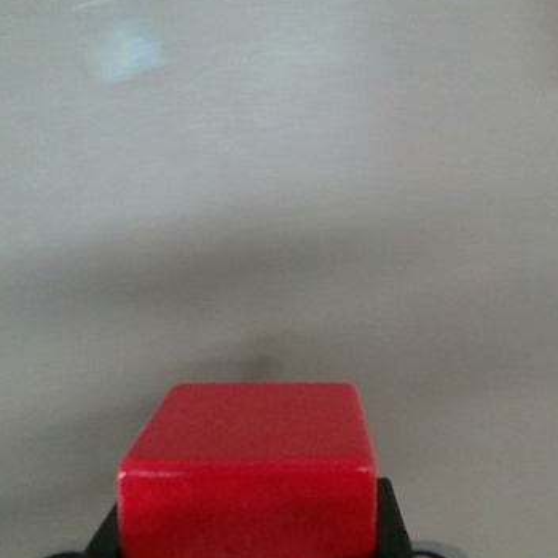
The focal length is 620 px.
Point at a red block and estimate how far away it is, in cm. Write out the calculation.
Position in the image: (247, 480)
Opposite edges: (120, 518), (375, 518)
Size in pixels = 375 - 120 = 255 px
True size: about 4.8 cm
Depth = focal length * true size / size in pixels = 620 * 4.8 / 255 = 11.7 cm
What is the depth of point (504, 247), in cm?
26.1
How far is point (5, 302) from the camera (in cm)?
23.7
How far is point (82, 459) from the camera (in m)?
0.250
